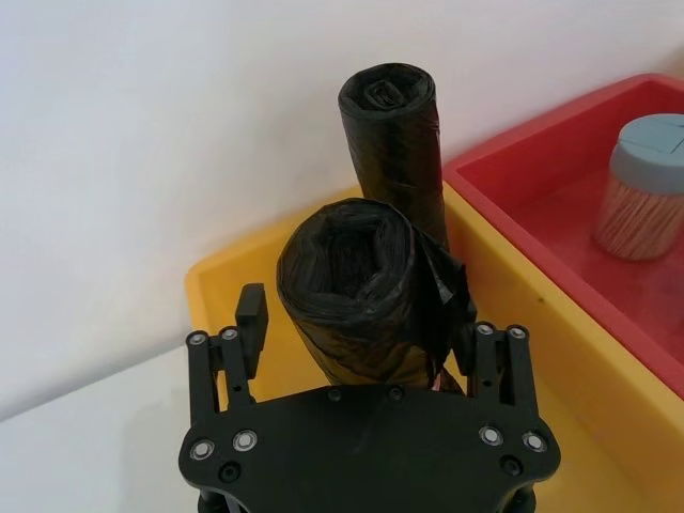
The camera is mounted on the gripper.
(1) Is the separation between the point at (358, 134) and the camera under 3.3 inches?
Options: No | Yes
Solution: No
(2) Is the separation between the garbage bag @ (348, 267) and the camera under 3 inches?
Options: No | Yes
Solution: No
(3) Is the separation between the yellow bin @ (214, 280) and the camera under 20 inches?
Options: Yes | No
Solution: Yes
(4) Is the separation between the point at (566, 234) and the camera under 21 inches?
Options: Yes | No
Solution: Yes
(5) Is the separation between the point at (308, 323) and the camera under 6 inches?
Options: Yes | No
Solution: Yes
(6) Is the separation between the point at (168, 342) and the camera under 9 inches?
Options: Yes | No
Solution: No
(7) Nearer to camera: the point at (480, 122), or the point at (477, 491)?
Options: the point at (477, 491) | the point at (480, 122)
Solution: the point at (477, 491)
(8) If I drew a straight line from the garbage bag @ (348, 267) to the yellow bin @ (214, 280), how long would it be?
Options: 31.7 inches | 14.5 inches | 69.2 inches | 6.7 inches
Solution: 6.7 inches
